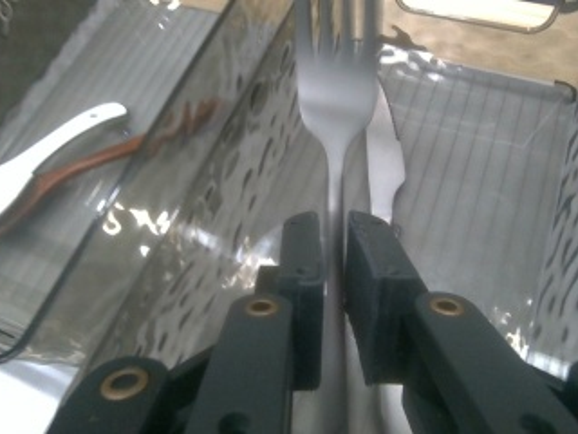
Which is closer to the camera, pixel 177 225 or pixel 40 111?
pixel 177 225

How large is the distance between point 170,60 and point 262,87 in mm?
135

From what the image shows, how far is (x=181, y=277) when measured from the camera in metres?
0.162

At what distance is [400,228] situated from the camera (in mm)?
210

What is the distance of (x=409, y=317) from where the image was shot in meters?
0.068

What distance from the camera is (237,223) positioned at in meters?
0.200

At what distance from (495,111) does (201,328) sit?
0.209 metres

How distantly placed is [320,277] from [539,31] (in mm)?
221

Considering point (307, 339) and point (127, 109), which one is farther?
point (127, 109)

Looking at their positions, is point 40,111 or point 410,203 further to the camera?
point 40,111

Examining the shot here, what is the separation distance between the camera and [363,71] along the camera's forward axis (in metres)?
0.105

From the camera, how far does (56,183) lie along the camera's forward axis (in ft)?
0.768

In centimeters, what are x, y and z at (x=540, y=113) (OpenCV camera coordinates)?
(15.0, -6.2, 22.8)

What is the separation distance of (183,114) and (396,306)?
0.138 m

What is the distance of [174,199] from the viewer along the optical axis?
0.613 ft

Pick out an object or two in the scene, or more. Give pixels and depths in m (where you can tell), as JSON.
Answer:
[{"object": "knife", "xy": [385, 158], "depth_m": 0.221}, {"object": "fork", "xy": [331, 89]}]

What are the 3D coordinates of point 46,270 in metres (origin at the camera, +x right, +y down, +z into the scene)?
(-0.138, 0.030, 0.226)

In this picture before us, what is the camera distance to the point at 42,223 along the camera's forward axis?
238 mm
